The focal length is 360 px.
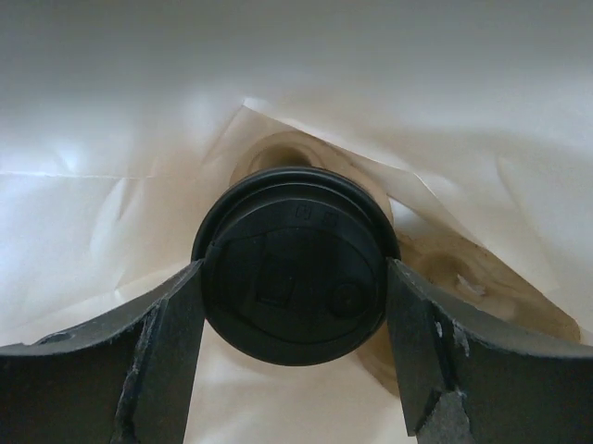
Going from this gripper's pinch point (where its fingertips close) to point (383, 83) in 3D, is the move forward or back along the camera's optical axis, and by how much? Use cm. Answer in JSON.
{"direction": "forward", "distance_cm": 8.0}

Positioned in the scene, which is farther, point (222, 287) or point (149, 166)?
point (149, 166)

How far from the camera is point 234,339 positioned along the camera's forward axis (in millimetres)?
142

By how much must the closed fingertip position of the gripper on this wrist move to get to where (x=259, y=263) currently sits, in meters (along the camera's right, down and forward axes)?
(-0.014, -0.003, -0.012)

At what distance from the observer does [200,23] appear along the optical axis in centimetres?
26.5

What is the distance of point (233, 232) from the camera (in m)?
0.136

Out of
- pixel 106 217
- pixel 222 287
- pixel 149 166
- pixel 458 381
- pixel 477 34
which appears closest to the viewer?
pixel 458 381

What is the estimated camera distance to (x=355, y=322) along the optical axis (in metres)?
0.141

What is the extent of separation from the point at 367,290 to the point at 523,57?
16.5cm

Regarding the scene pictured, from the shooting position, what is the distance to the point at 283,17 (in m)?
0.242

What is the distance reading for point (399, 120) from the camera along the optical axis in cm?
23.0

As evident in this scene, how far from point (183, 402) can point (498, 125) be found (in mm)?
214

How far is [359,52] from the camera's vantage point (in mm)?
230

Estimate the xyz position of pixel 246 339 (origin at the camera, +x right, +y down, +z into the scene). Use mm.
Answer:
(-22, 46, 143)

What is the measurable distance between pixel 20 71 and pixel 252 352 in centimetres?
37.5

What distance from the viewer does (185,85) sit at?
281mm

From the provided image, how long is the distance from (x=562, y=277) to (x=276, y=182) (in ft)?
0.619

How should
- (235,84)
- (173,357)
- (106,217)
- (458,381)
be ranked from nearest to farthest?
(458,381) < (173,357) < (235,84) < (106,217)

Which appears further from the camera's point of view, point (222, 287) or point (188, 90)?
point (188, 90)

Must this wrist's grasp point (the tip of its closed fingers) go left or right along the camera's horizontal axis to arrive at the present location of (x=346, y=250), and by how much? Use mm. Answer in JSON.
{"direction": "right", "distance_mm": 18}

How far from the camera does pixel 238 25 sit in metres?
0.255

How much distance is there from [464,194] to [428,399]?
0.160m

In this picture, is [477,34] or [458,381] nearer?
[458,381]

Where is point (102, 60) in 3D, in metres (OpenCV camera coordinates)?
(-0.170, -0.139, 0.306)

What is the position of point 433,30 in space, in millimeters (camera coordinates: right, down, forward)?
(78, -114, 213)

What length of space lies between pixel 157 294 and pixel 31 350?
0.152 ft

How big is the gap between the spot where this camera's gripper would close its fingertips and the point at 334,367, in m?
0.169
